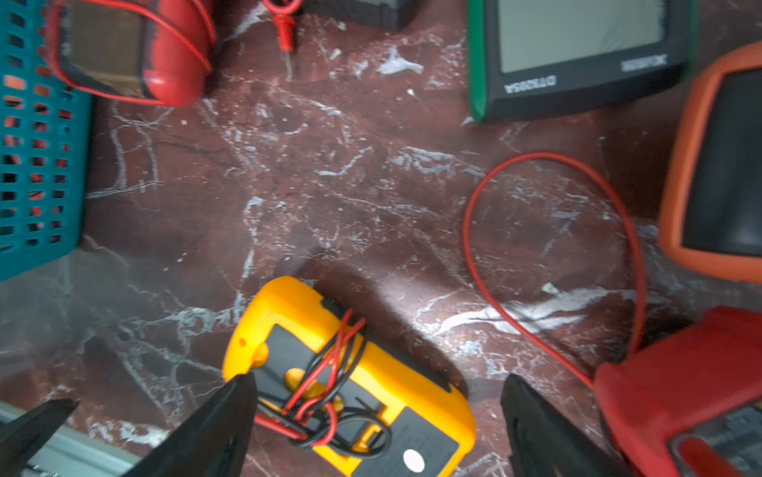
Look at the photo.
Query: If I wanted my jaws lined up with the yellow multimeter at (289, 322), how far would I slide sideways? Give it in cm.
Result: 5 cm to the left
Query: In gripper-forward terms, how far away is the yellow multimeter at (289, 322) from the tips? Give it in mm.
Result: 44 mm
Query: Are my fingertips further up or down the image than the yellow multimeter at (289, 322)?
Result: down
